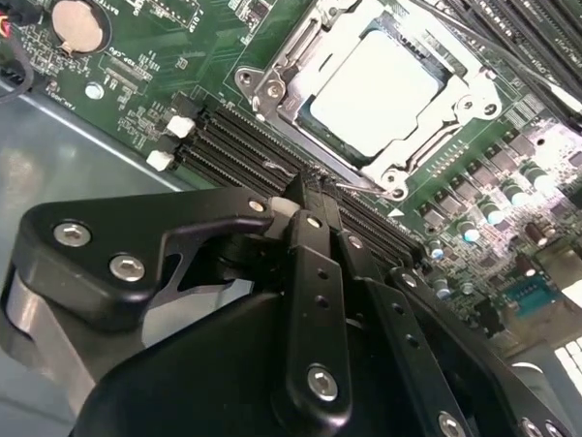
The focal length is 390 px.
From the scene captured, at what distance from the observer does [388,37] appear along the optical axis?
0.15m

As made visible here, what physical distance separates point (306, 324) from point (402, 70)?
12.1 cm

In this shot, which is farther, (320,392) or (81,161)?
(81,161)

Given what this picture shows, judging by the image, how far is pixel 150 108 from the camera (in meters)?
0.17

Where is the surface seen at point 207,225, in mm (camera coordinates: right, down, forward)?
(-20, 2, 93)

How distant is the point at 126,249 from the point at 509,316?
0.24 m

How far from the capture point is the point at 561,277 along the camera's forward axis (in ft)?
0.65

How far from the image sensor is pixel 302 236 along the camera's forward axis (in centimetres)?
10.8

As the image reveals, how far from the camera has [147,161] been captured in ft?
0.56

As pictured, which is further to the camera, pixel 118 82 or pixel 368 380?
pixel 118 82

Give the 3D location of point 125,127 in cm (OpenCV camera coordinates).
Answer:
(-7.9, -4.4, 18.1)

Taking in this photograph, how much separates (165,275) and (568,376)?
21.3cm

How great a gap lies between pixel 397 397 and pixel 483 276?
0.18 meters

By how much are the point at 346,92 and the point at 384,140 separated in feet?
0.10

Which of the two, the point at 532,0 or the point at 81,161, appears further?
the point at 81,161

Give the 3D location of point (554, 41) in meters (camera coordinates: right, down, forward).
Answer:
(0.105, -0.071, 0.153)

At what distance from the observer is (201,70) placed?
0.541 feet

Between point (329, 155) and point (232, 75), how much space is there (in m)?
0.06

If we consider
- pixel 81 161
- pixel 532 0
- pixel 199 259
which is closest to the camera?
pixel 199 259

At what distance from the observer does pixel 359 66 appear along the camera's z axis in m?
0.15

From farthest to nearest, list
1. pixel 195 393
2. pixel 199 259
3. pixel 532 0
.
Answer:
pixel 532 0 > pixel 199 259 > pixel 195 393

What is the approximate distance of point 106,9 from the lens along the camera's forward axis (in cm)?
15.2

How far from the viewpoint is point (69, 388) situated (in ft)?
0.21
